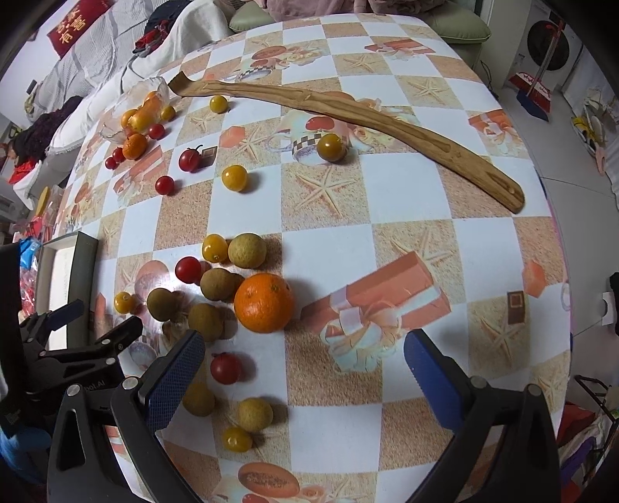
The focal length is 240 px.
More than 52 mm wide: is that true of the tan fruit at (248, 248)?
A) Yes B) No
B)
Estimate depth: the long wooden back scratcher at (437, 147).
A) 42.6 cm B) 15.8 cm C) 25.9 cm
B)
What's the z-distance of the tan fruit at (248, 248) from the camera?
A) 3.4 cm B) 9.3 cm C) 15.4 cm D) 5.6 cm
C)
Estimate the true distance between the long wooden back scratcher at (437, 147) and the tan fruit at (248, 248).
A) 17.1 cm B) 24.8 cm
A)
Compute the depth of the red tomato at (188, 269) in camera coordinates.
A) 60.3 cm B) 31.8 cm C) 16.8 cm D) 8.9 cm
C)
